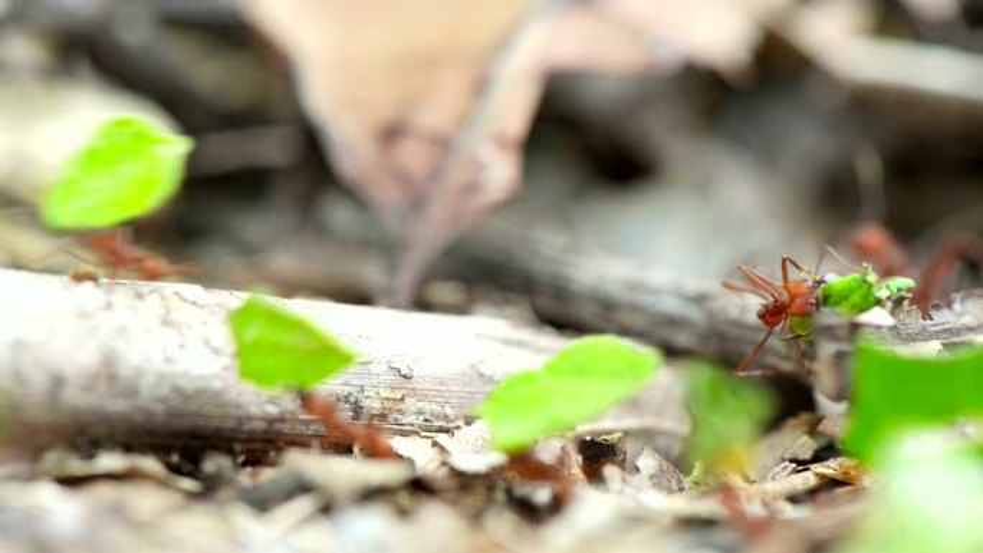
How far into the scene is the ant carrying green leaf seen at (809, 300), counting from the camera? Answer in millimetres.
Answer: 126 millimetres
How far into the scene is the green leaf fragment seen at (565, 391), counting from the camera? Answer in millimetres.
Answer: 105 millimetres
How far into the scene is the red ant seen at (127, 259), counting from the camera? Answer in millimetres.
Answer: 149 millimetres
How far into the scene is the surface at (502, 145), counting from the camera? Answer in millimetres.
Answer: 173 millimetres
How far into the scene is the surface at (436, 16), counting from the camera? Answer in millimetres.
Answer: 193 millimetres
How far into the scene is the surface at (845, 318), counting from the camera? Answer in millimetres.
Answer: 121 millimetres
